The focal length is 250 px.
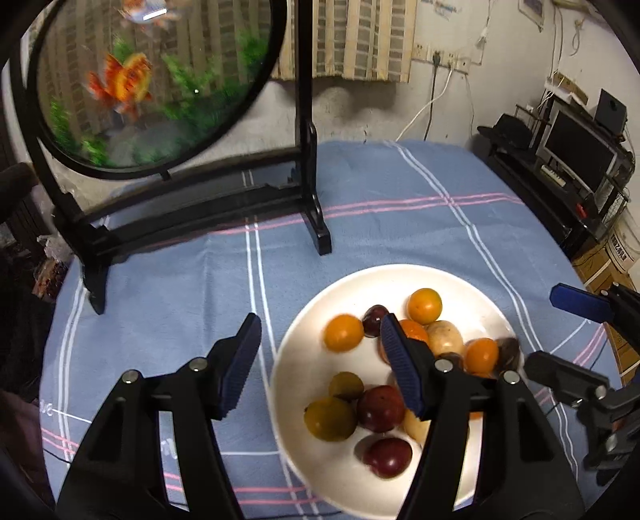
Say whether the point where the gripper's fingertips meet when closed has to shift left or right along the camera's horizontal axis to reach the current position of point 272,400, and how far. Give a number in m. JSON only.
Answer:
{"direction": "left", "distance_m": 0.036}

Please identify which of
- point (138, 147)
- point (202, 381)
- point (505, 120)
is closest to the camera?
point (202, 381)

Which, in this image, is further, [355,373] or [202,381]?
[355,373]

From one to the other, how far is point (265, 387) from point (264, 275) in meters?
0.132

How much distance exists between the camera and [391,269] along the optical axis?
9.89 inches

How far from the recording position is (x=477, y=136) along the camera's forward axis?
994 millimetres

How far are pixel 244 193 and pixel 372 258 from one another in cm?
18.0

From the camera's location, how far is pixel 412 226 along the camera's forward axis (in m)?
0.324

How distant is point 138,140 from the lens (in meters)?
0.188

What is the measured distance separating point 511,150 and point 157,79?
3.877 ft

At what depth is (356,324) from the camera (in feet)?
0.690

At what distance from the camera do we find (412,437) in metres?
0.137

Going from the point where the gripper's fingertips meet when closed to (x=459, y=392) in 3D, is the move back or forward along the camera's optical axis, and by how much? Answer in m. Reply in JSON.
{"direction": "back", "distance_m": 0.072}

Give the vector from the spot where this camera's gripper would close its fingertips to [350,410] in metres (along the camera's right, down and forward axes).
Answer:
(0.024, 0.086, 0.030)

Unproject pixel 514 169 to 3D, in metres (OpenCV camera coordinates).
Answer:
(0.851, -0.368, 0.778)

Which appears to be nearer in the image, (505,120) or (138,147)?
(138,147)

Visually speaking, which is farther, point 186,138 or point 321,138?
point 321,138

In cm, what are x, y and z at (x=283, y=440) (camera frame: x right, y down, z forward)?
(-2.7, 14.1, 14.4)

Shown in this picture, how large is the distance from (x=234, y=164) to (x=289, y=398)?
24.5 centimetres

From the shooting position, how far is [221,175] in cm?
25.8

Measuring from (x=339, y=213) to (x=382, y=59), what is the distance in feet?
2.175

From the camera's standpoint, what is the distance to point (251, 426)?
17.4 cm

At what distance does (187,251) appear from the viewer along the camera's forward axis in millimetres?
302

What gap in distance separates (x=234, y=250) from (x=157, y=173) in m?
0.142

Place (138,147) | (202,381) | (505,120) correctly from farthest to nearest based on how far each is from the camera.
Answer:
(505,120) → (138,147) → (202,381)

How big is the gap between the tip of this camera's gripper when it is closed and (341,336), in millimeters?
82

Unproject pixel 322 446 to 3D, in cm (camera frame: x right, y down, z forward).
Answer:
(0.2, 16.0, 15.8)
